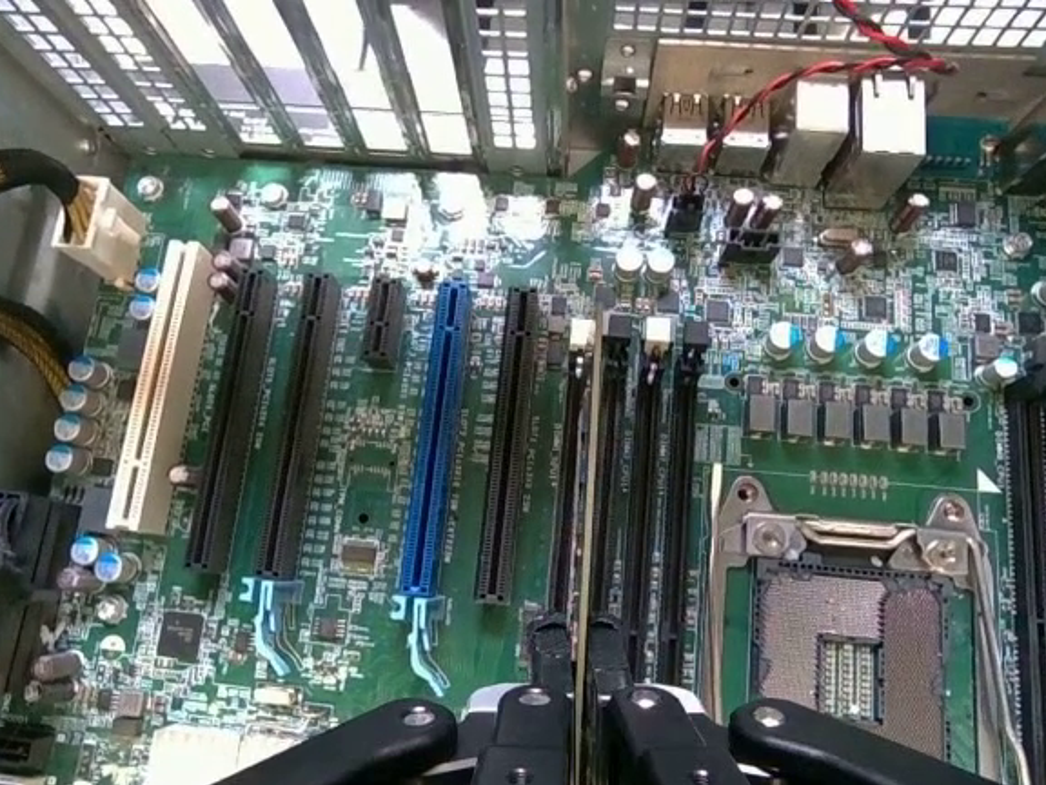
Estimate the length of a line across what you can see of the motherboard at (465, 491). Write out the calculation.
True size ≈ 26.4 cm
Edges: (80, 509), (1007, 466)
Size in pixels = sqrt((1007 - 80)^2 + (509 - 466)^2) = 928 px
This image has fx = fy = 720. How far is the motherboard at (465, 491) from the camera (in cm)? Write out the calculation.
Distance = focal length * true size / size in pixels = 720 * 26.4 / 928 = 20.5 cm
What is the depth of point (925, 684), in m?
0.185
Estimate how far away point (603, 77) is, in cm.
20.4
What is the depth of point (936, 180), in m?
0.217
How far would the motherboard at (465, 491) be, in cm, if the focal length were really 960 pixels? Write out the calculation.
Distance = focal length * true size / size in pixels = 960 * 26.4 / 928 = 27.3 cm
